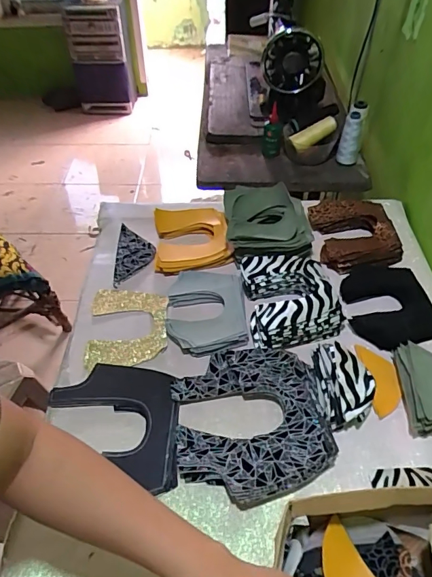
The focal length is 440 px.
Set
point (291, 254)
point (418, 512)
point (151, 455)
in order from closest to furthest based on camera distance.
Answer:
point (418, 512) < point (151, 455) < point (291, 254)

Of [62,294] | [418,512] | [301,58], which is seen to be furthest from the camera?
[62,294]

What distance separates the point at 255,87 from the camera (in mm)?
1226

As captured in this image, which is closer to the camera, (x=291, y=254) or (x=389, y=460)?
(x=389, y=460)

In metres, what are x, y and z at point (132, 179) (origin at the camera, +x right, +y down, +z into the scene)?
(-0.421, -0.551, 2.220)

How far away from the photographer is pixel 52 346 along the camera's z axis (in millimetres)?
1556

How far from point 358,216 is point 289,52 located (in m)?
0.437

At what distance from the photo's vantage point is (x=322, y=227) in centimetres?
83.0

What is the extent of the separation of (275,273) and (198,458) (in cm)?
31.7

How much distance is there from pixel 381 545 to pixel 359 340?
0.292 metres

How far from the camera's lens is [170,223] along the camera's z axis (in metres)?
0.839

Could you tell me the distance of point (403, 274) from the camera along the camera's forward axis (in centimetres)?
73.9

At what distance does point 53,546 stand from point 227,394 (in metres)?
0.266

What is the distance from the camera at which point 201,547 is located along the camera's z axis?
0.346 meters

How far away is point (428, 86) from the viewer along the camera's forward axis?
0.811m

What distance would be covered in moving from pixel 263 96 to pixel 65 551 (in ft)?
3.502

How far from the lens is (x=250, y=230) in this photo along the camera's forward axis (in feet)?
2.501

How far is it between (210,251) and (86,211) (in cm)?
146.6

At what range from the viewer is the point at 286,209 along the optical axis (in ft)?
2.627

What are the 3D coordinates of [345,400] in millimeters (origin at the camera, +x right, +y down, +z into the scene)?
(167, 144, 567)

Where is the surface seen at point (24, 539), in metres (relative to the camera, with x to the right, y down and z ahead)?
(-0.209, 0.274, 0.479)

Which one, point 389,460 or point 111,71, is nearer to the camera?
point 389,460

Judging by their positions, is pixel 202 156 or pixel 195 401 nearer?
pixel 195 401
